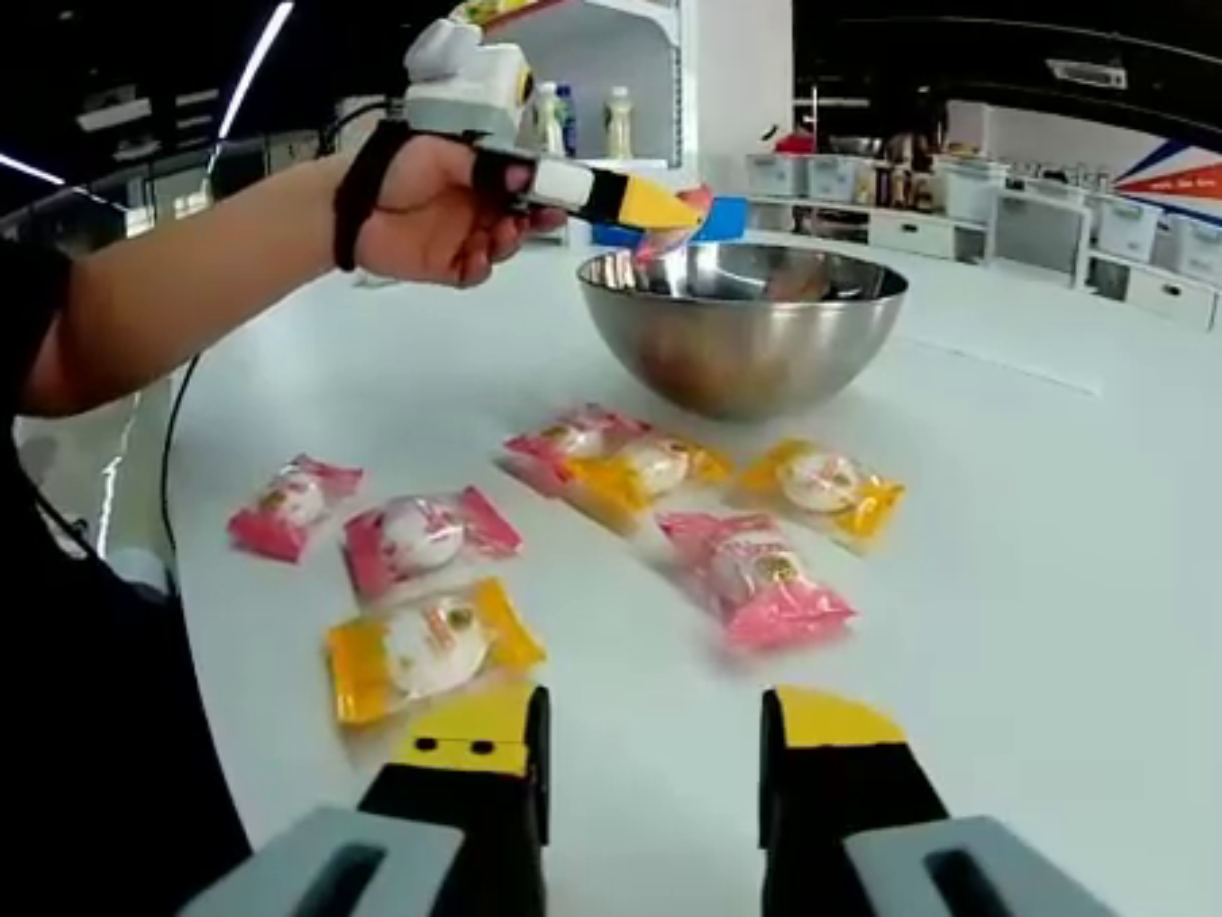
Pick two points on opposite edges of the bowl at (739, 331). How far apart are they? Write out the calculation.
Physical size ~ 15.4 cm
Edges: (601, 332), (888, 332)
Size in the image = 888 - 601 = 287 px
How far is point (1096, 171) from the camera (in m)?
4.82
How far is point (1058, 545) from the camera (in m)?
0.22
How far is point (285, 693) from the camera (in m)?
0.15
